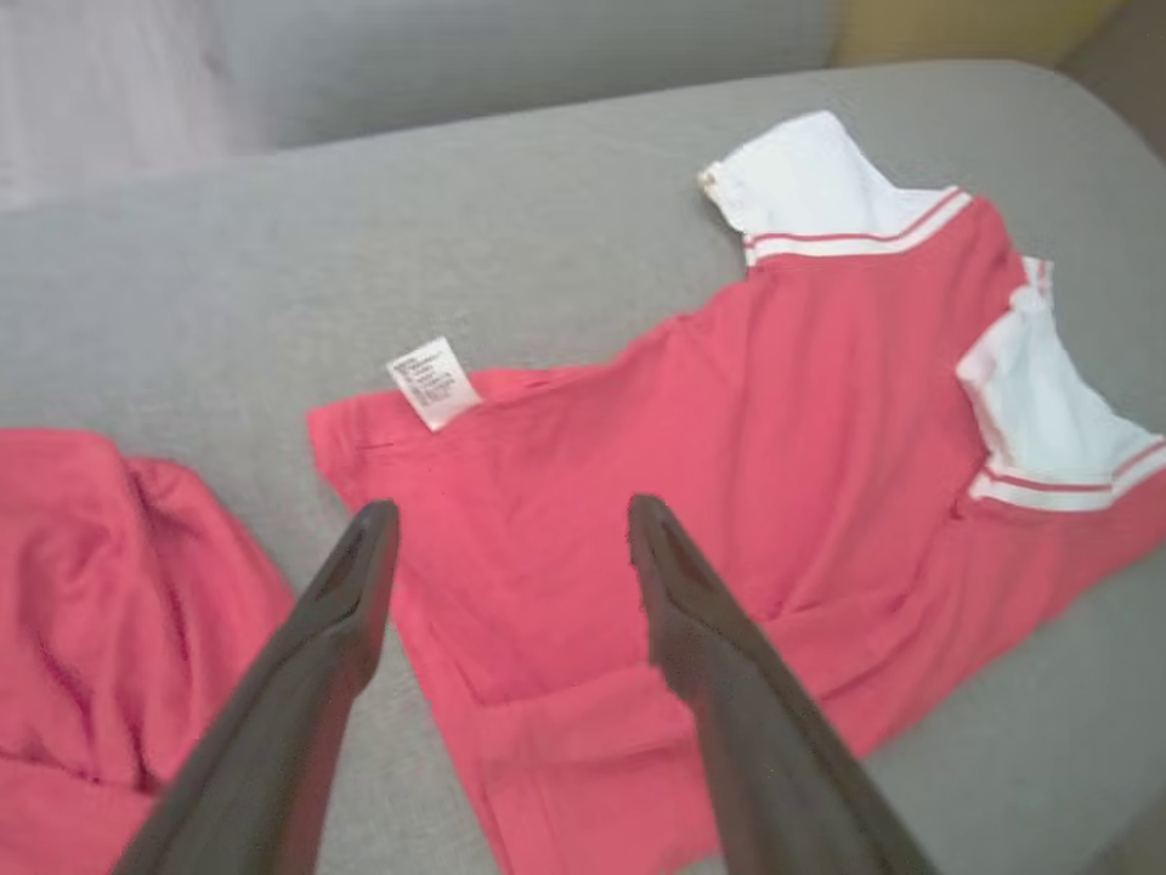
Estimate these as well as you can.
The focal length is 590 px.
Q1. Do you know how wide the white care label is in inches?
A1. around 1.0 inches

Q2. How far is the white care label at pixel (426, 372) to the garment at pixel (906, 481) in inches?
A2. around 9.0 inches

